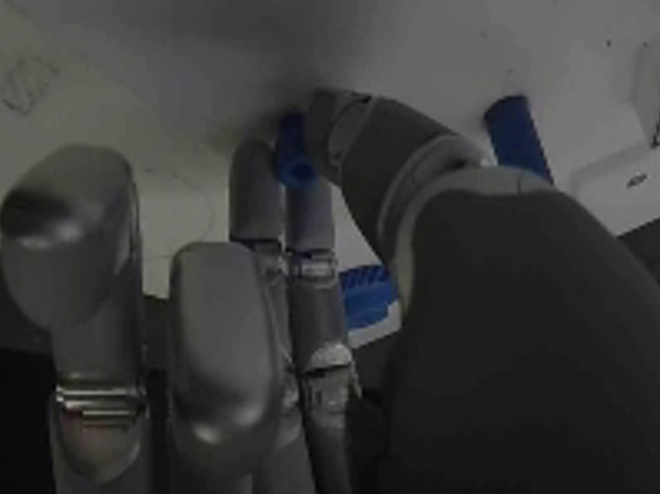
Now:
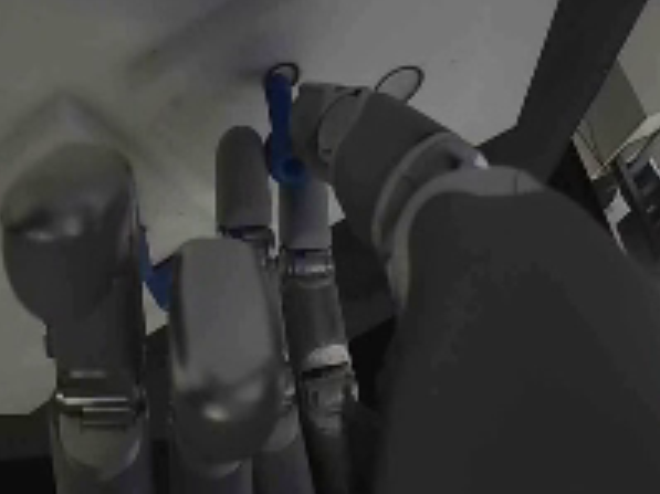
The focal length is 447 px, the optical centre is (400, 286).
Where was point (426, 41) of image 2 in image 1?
out of view
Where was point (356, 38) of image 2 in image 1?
out of view
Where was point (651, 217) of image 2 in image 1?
out of view
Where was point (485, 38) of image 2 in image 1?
out of view
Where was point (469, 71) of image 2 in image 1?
out of view
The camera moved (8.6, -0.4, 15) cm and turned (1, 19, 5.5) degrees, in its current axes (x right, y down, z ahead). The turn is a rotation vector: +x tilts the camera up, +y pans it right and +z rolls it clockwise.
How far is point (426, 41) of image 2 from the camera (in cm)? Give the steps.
In image 1: out of view, so can't triangulate
Depth by eye ≈ 15.3 cm
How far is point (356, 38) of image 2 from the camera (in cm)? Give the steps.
In image 1: out of view, so can't triangulate
Depth by eye ≈ 13.3 cm
